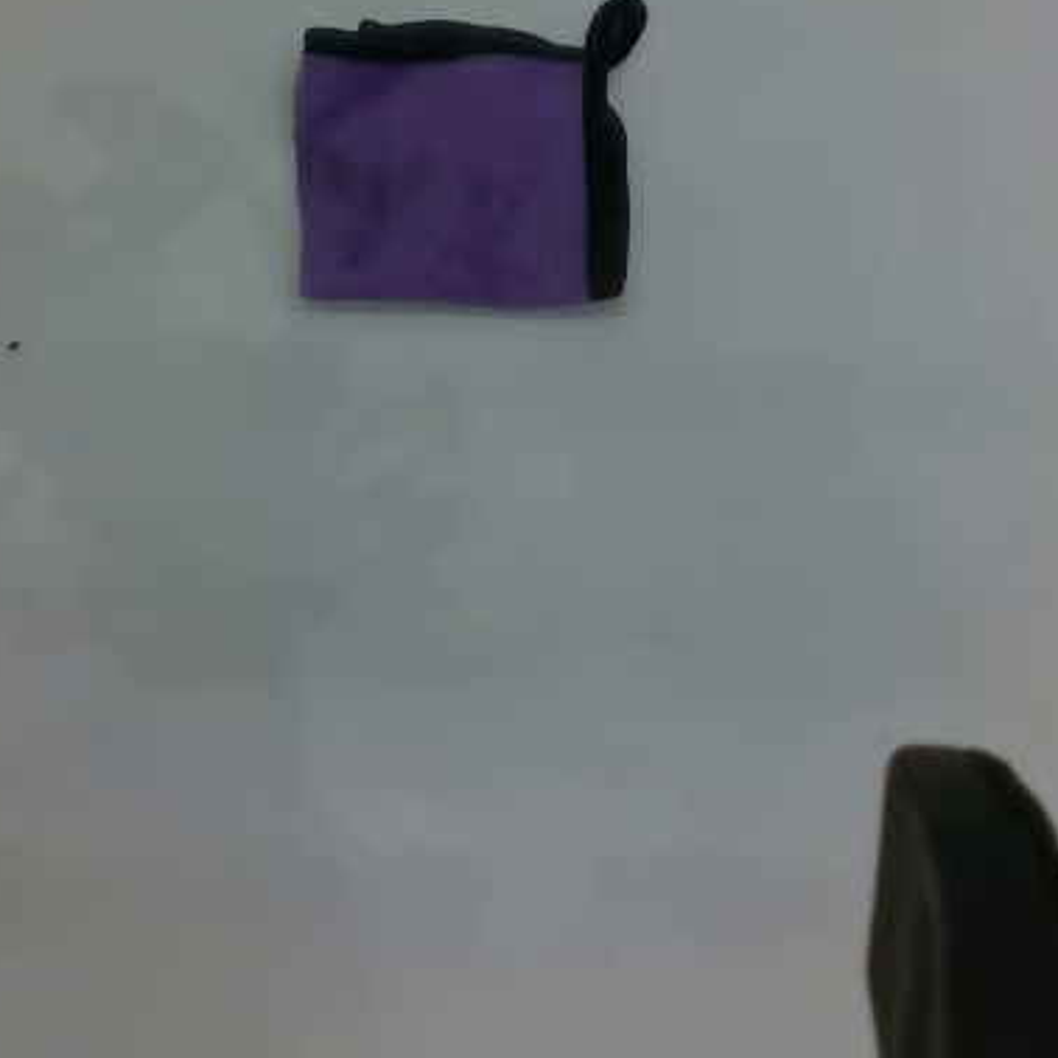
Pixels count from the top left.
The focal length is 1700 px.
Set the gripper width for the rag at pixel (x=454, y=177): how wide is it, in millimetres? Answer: around 118 millimetres
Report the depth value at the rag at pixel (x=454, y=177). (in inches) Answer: around 23.7 inches
